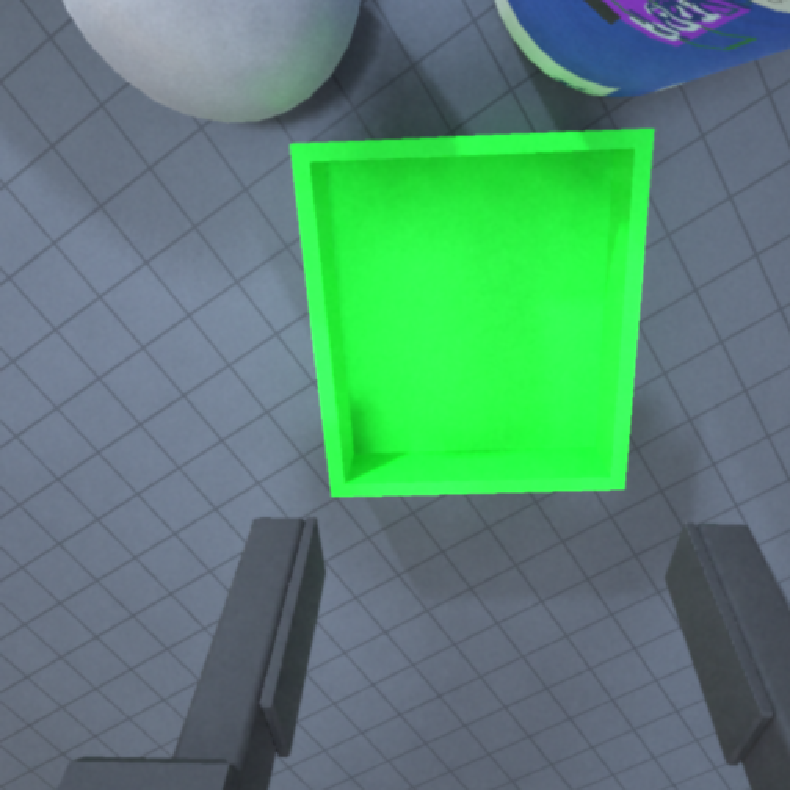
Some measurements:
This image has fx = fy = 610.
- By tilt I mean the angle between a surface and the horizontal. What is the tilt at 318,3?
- 63°
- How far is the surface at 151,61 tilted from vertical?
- 40°
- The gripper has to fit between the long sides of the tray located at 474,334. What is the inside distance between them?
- 7.2 cm
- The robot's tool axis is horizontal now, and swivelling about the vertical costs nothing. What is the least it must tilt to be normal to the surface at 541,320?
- 90°
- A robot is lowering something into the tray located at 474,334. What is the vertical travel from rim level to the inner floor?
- 1.8 cm
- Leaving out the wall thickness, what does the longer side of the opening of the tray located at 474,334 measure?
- 8.2 cm
